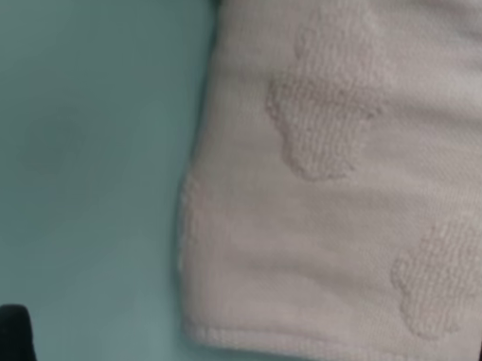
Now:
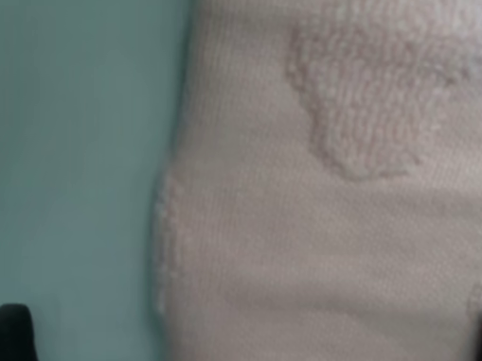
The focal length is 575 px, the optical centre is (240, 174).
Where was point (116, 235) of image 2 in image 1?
[150, 219]
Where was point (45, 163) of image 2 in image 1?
[106, 167]
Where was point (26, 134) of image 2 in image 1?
[95, 147]
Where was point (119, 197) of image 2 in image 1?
[154, 191]
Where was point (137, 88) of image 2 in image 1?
[171, 118]
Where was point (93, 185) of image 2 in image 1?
[137, 183]
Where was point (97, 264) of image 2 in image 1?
[135, 239]
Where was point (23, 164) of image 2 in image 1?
[90, 168]
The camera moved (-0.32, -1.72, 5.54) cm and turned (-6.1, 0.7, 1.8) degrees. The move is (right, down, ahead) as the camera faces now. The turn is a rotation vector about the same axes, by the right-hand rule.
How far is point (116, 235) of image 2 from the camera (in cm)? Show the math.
Match in image 1: (150, 219)
Lens distortion: small
With the camera's turn undone = (150, 219) rotated by (6.1, -0.7, -1.8) degrees = (144, 161)
Parallax in y = 161 - 235 = -74 px
Pixels from centre = 161 - 174 = -13 px
Depth = (focal length * move down - pixels from centre * move ahead) / parallax = (575 * (-1.72) - (-13) * 5.54) / (-74) = (-989 - (-72.02)) / (-74) = -916.98 / (-74) = 12.4 cm
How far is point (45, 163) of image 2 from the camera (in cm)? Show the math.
Match in image 1: (106, 167)
Lens distortion: small
With the camera's turn undone = (106, 167) rotated by (6.1, -0.7, -1.8) degrees = (97, 110)
Parallax in y = 110 - 163 = -53 px
Pixels from centre = 110 - 174 = -64 px
Depth = (focal length * move down - pixels from centre * move ahead) / parallax = (575 * (-1.72) - (-64) * 5.54) / (-53) = (-989 - (-354.56)) / (-53) = -634.44 / (-53) = 12.0 cm
